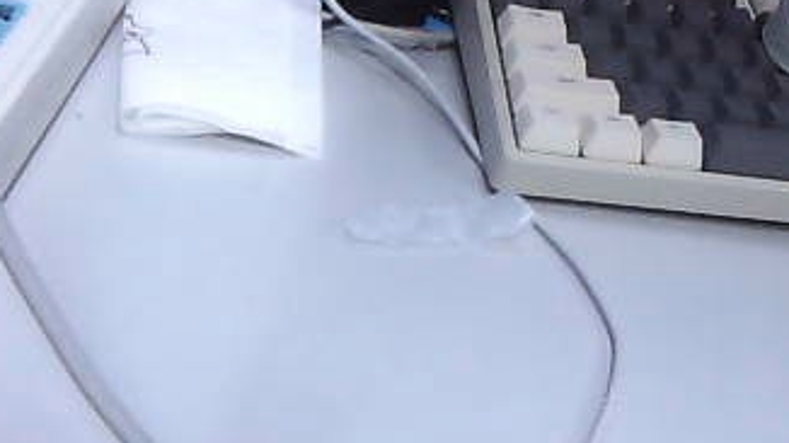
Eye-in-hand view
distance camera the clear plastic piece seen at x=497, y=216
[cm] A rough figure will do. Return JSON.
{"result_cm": 39}
